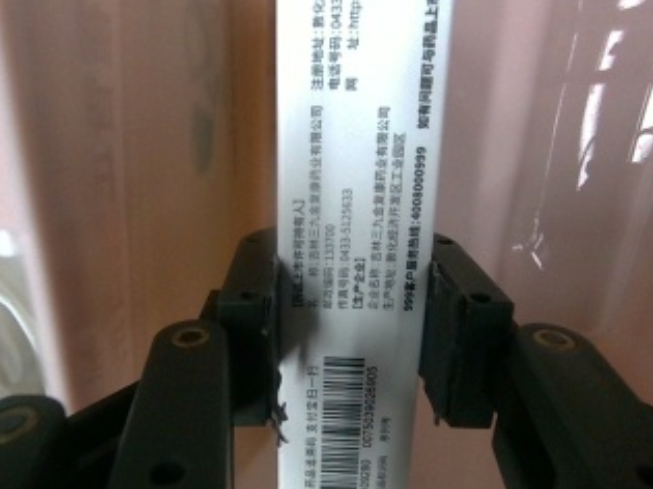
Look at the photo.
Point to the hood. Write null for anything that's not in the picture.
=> null
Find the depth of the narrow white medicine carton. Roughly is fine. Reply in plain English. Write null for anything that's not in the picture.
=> Around 81 mm.
